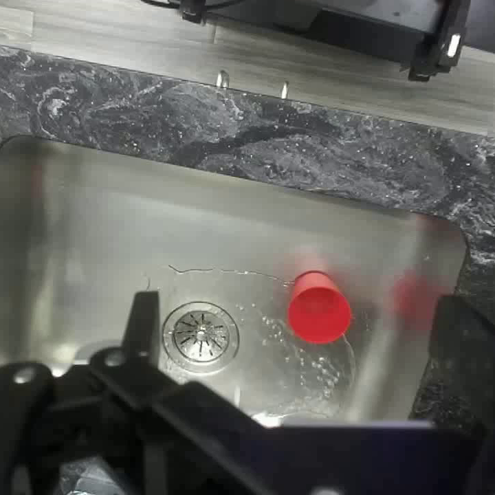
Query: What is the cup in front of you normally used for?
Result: It is normally used for holding drinks.
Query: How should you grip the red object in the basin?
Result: Close your gripper gently around its sides so you don't squash it or let it slip.
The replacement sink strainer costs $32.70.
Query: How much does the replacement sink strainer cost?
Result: $32.70
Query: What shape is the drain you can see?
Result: Round
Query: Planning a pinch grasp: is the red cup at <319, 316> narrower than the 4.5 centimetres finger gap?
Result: Nope.
